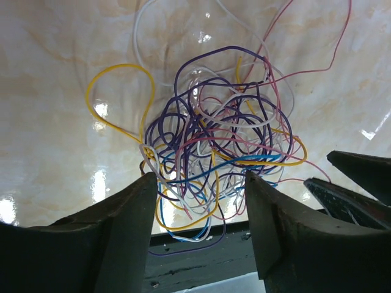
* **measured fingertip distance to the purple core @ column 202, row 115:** 2.9 inches.
